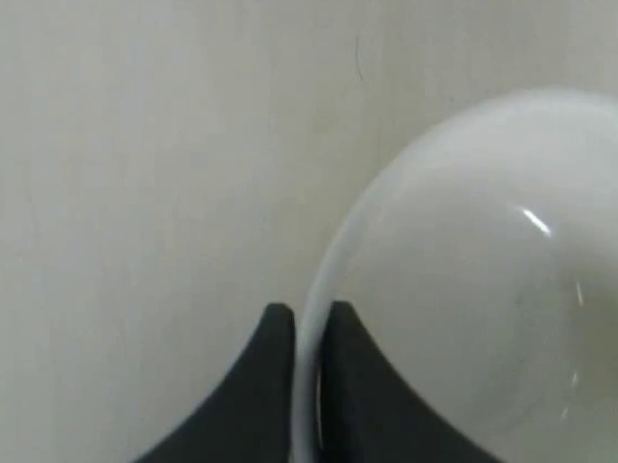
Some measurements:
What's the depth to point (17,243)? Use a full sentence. Relative to the camera, point (17,243) sits at a depth of 14.2 centimeters.
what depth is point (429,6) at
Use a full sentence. The range from the camera to point (429,6) is 18.1 centimeters.
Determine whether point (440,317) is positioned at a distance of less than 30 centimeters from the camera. Yes
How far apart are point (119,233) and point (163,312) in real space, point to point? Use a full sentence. Between point (119,233) and point (163,312), the distance is 2.5 centimeters.
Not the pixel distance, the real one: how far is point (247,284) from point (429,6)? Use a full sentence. Point (247,284) and point (429,6) sit about 11.2 centimeters from each other.
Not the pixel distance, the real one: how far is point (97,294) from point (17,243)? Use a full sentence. The segment joining point (97,294) and point (17,243) has a length of 2.4 centimeters.
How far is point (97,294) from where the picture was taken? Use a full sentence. The distance between the camera and point (97,294) comes out to 14.7 centimeters.
